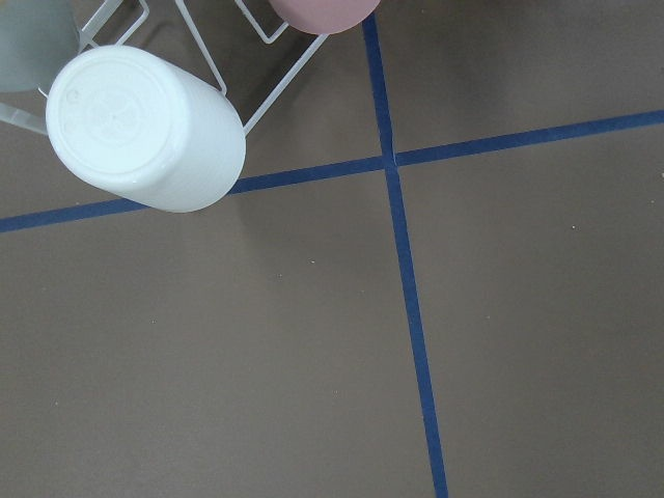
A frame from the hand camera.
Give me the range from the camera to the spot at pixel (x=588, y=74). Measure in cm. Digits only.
34.4
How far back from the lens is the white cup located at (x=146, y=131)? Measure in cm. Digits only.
19.2
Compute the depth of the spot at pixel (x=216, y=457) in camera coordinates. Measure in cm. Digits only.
36.3
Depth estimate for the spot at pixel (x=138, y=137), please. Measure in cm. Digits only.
19.2
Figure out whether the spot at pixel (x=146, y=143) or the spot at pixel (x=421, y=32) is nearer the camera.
spot at pixel (x=146, y=143)
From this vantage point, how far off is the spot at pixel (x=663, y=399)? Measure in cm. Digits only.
36.1
